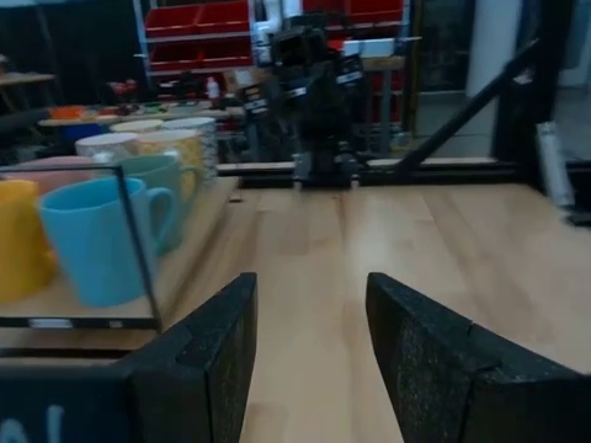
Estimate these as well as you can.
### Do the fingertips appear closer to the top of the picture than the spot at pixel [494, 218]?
no

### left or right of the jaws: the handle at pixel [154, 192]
left

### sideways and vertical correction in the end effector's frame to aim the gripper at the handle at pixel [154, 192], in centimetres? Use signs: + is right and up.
(-13.5, -4.6)

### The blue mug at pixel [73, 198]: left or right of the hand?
left

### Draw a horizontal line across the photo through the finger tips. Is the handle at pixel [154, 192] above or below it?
above

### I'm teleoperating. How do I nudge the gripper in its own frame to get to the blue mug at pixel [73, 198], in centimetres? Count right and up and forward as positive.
(-20.8, -4.8, 26.2)

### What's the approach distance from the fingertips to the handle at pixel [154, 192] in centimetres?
27.7

